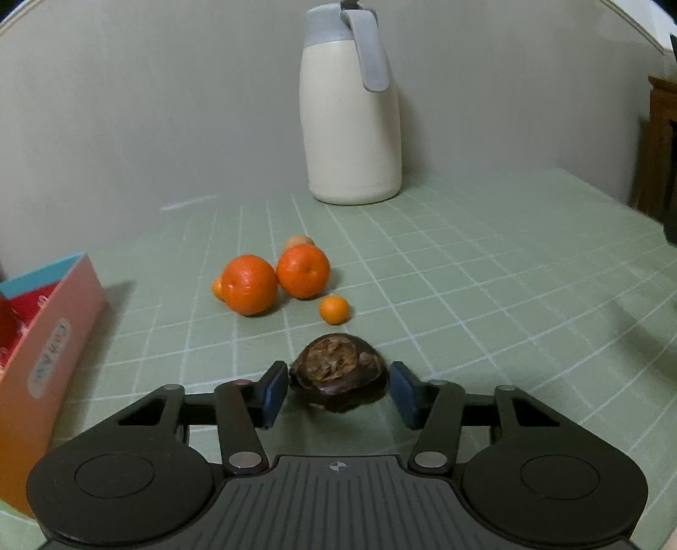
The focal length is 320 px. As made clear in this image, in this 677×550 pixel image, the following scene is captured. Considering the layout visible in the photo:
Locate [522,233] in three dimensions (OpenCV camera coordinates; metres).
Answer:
(0.206, -0.066, 0.306)

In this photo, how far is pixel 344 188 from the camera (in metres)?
0.384

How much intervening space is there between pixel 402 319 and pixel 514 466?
16.3cm

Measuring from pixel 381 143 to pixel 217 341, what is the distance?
29.6 cm

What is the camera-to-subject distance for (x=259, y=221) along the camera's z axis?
38.9 centimetres

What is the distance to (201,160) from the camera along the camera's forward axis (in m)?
0.439

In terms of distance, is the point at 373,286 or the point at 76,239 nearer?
the point at 373,286

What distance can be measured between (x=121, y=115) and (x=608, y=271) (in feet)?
2.247

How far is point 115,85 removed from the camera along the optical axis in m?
0.330

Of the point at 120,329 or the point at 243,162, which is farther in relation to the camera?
the point at 243,162

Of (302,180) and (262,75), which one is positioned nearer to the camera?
(262,75)

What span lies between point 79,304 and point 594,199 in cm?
72.0

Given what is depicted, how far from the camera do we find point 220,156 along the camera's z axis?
0.444 metres

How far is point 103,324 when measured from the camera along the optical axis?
23.9 cm

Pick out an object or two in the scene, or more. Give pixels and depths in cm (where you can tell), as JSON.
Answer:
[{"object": "pink box", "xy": [51, 339]}, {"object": "tall cream jug", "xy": [349, 123], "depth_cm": 33.4}, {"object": "green checked tablecloth", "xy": [487, 275], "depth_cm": 24.8}, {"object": "small orange fruit", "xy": [334, 310], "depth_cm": 20.8}]

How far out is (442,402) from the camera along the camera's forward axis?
0.088 m

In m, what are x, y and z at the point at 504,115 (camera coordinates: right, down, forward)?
(0.327, -0.345, 0.486)

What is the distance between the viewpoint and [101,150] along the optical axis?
1.246 ft
